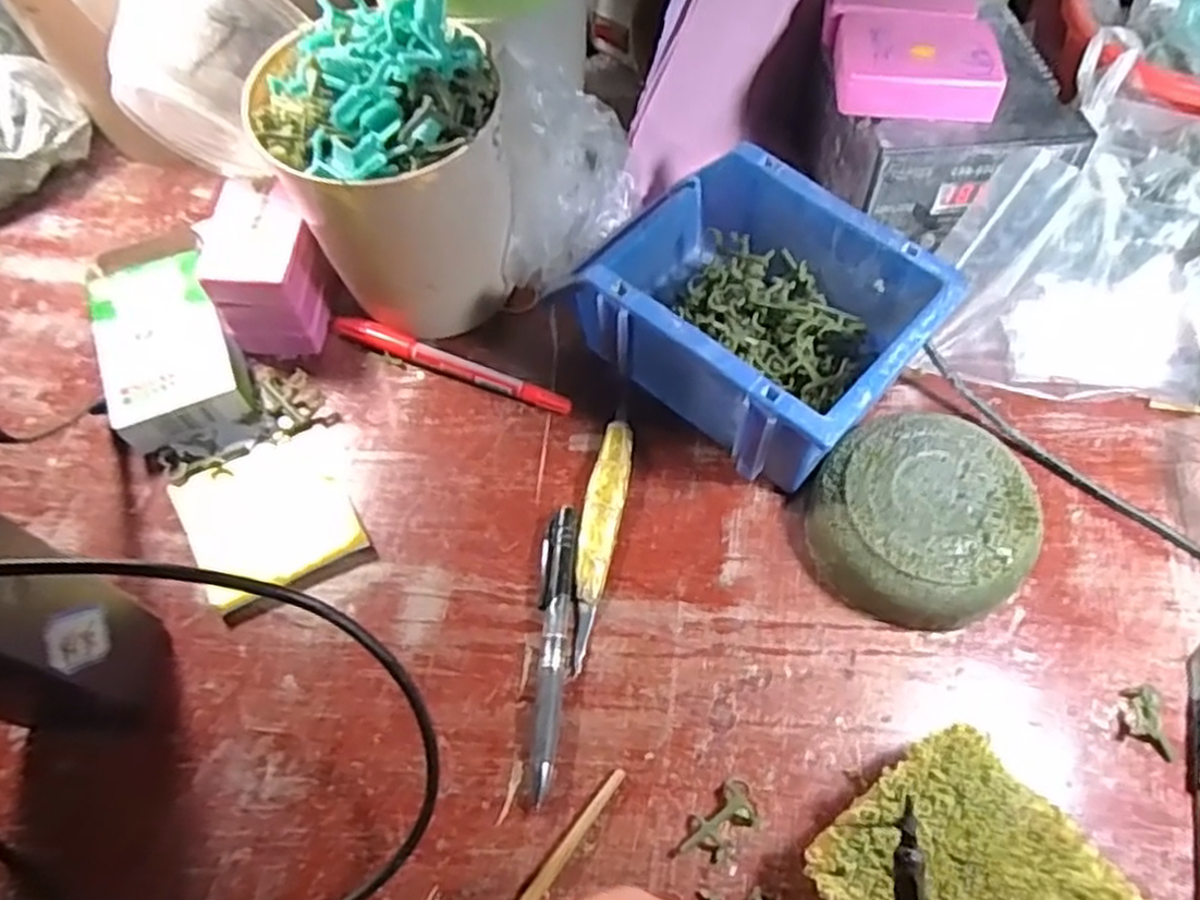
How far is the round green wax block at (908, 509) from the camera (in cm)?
38.4
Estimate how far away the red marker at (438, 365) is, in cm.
43.1
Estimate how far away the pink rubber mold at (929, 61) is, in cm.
40.1
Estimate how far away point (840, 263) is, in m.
0.367
